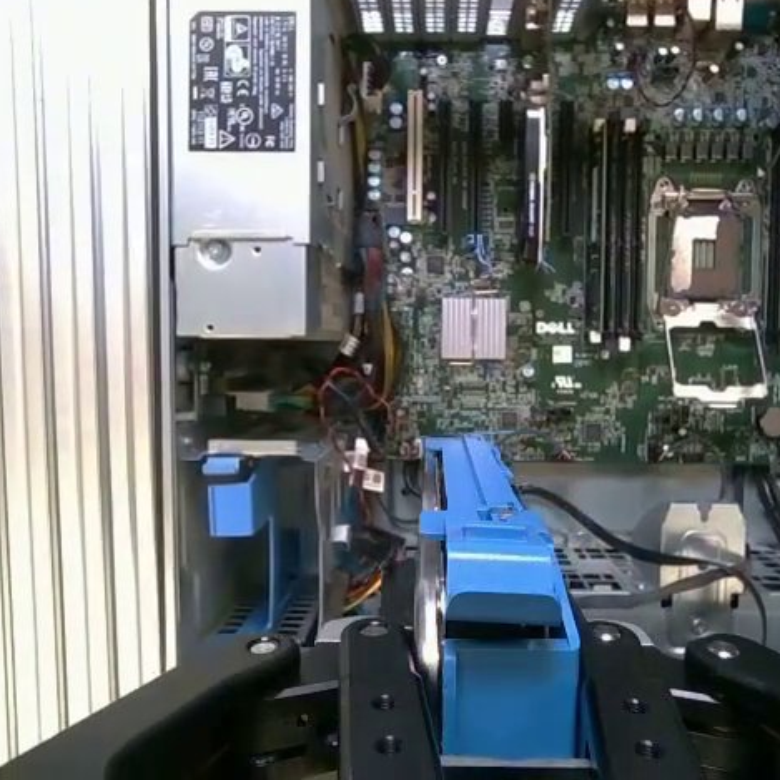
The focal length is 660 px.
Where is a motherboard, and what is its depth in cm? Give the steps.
Position in the image: (604, 205)
Edge pixels: (602, 29), (602, 459)
Apparent span = 459 - 29 = 430 px
Physical span ≈ 29.3 cm
Depth = focal length * physical span / apparent span = 660 * 29.3 / 430 = 45.0 cm
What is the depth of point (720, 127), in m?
0.443
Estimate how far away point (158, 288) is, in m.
0.312
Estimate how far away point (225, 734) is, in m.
0.097
